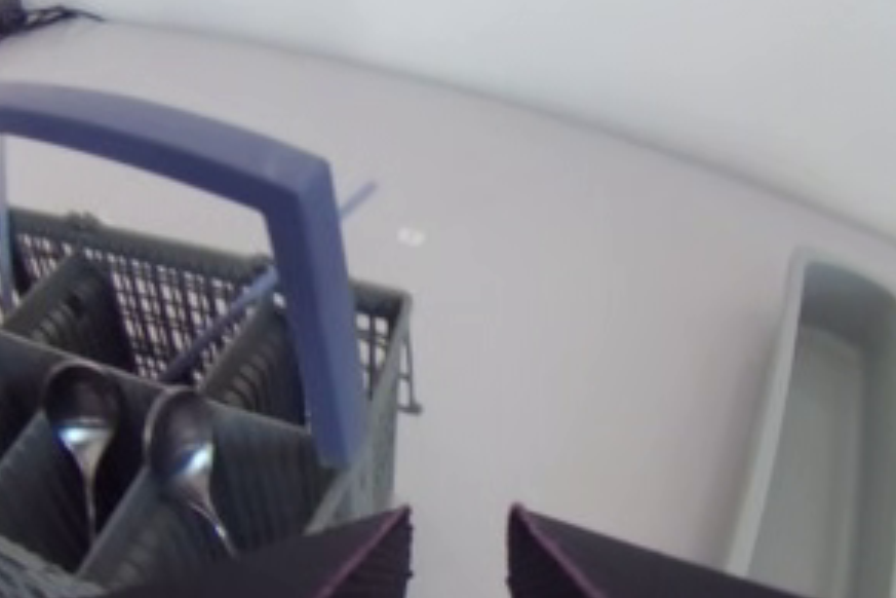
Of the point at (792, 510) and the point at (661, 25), the point at (792, 510) is lower.
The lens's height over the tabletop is 0.28 metres.
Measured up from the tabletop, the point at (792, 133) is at 0.06 metres.
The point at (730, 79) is 0.09 metres above the tabletop.
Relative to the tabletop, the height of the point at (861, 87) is 0.13 metres.
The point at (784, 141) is 0.05 metres above the tabletop.
